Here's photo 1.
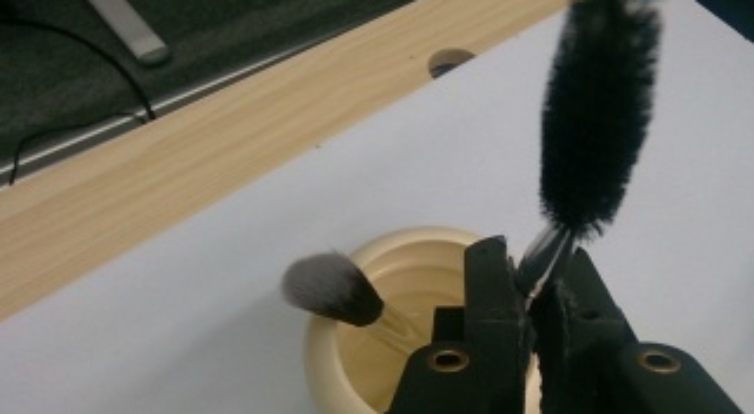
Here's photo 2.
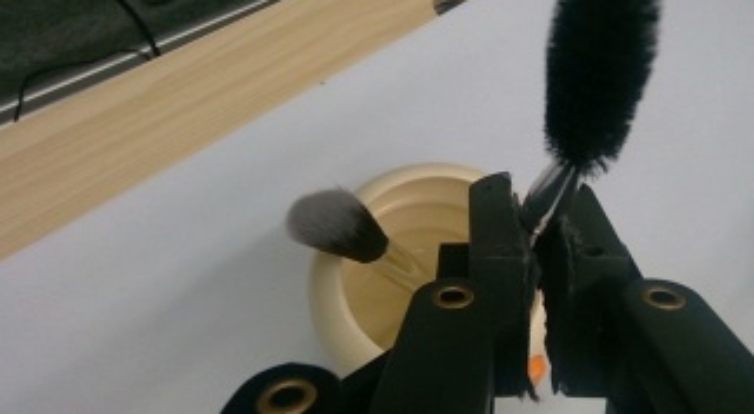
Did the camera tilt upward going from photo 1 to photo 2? No
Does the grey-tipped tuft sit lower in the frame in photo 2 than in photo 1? No
